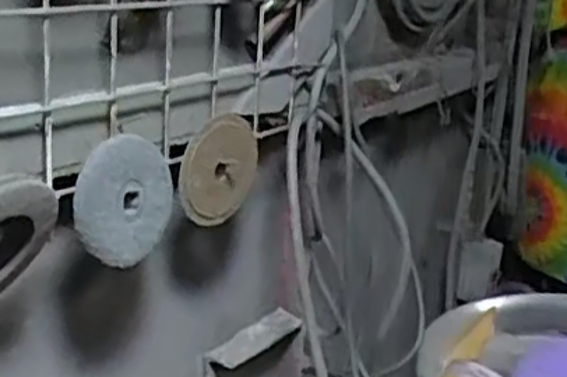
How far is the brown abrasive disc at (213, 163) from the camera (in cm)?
63.0
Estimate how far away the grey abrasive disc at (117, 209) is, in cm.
53.6
